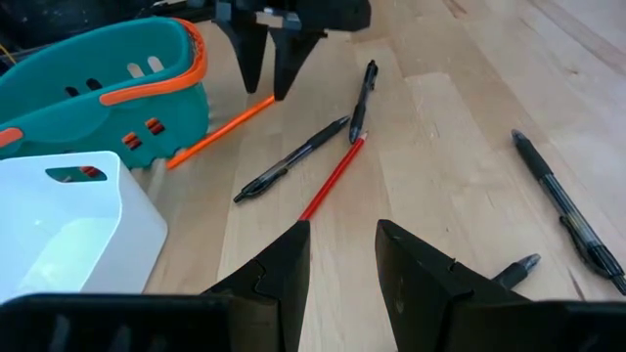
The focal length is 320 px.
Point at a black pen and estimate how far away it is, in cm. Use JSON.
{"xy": [264, 181], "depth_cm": 29.2}
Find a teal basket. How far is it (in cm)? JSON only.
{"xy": [105, 93], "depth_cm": 26.0}
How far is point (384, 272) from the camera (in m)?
0.094
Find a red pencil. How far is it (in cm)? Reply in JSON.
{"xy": [350, 154], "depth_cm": 29.6}
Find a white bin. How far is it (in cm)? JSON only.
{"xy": [83, 233], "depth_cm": 29.5}
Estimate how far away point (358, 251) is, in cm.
23.7
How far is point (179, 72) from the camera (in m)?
0.281
